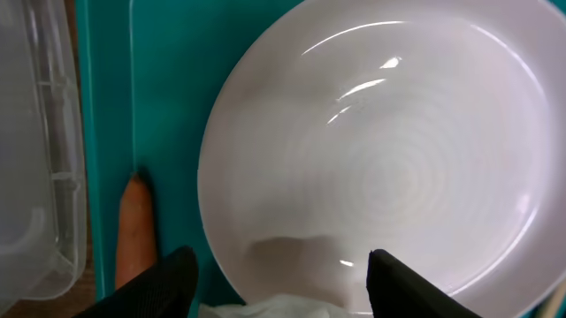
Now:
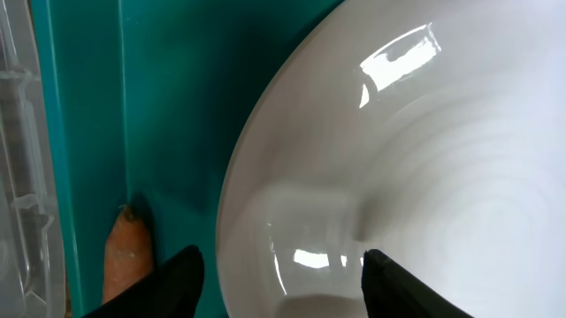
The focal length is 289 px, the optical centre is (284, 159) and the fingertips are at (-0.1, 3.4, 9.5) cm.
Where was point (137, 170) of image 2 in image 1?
[142, 148]
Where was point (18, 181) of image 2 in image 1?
[54, 161]
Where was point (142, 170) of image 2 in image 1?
[145, 147]
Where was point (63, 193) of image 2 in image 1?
[91, 170]
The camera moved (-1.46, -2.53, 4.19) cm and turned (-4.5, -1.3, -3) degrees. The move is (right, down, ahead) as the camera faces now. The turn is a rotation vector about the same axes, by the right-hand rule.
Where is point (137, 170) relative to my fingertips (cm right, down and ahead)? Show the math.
Same point in image 1: (142, 148)
Lens distortion: small
With the camera's turn undone = (142, 148) rotated by (4.5, 1.3, 3) degrees = (150, 118)
Parallax in y = 118 - 170 = -52 px
Pixels from centre = 118 - 159 = -41 px
Depth = (focal length × move down - pixels from centre × move ahead) / parallax = (289 × (-2.53) - (-41) × 4.19) / (-52) = (-731.17 - (-171.79)) / (-52) = -559.38 / (-52) = 10.8 cm
Right of the camera = (x - centre x) × depth / focal length = (137 - 284) × 10.8 / 289 = -5.5 cm
Down from the camera = (y - centre y) × depth / focal length = (170 - 159) × 10.8 / 289 = 0.4 cm
Offset = (right, down, depth) - fingertips = (-5.5, 0.4, 10.8) - (-0.1, 3.4, 9.5) = (-5.4, -3.0, 1.3) cm
Between the fingers? no
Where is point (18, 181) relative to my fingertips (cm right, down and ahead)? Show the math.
Same point in image 1: (54, 161)
Lens distortion: small
With the camera's turn undone = (54, 161) rotated by (4.5, 1.3, 3) degrees = (64, 127)
Parallax in y = 127 - 181 = -54 px
Pixels from centre = 127 - 159 = -32 px
Depth = (focal length × move down - pixels from centre × move ahead) / parallax = (289 × (-2.53) - (-32) × 4.19) / (-54) = (-731.17 - (-134.08)) / (-54) = -597.09 / (-54) = 11.1 cm
Right of the camera ≈ -10.4 cm
Down from the camera ≈ 0.8 cm
Offset = (right, down, depth) - fingertips = (-10.4, 0.8, 11.1) - (-0.1, 3.4, 9.5) = (-10.3, -2.6, 1.6) cm
Between the fingers? no
